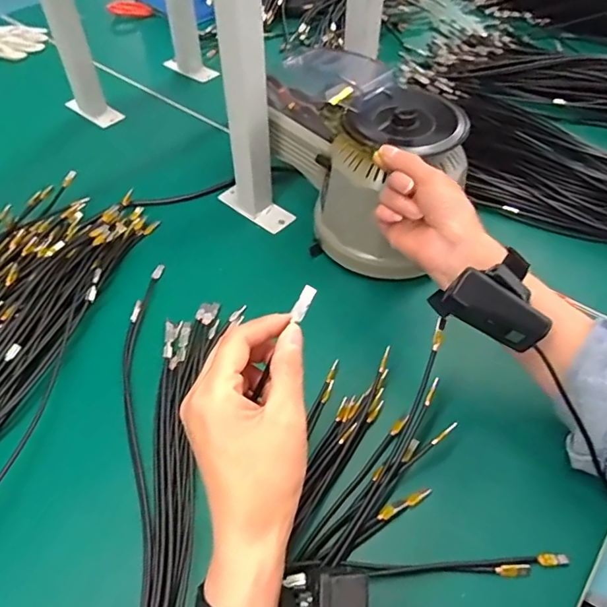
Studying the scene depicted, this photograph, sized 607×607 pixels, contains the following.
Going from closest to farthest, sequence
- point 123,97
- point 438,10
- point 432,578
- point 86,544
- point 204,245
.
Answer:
point 432,578
point 86,544
point 204,245
point 123,97
point 438,10

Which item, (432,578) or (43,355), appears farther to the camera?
(43,355)

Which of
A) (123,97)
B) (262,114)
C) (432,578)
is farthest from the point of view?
(123,97)

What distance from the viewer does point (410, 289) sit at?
516 millimetres

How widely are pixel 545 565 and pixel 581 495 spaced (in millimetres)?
64

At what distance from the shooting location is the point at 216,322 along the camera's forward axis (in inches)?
19.30

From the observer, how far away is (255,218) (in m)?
0.600

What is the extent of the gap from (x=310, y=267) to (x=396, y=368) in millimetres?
142

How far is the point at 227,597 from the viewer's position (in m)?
0.239

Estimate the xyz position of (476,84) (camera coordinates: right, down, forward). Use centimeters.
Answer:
(27.1, -34.4, 78.4)

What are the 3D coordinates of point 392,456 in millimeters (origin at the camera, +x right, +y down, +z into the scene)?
(74, 127, 414)

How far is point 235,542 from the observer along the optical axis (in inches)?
9.63

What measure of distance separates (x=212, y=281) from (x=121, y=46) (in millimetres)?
653

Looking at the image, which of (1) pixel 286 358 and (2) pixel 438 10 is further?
(2) pixel 438 10

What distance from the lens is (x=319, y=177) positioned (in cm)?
55.6

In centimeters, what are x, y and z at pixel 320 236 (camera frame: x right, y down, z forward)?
(1.9, -7.4, 55.1)

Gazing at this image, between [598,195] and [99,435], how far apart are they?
58.5cm

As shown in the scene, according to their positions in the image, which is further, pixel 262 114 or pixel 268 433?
pixel 262 114

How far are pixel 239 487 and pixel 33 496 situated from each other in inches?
10.44

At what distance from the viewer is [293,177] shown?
632 millimetres

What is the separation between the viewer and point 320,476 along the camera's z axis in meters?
0.393

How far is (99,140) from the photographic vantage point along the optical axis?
73.3 centimetres

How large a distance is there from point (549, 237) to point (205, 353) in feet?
1.389
